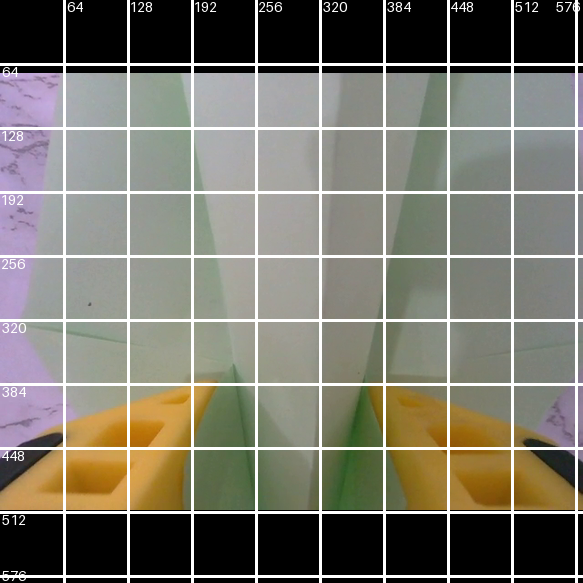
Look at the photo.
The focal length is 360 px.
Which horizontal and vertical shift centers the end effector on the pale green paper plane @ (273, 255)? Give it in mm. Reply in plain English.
Roughly 5 millimetres to the left and 41 millimetres up.
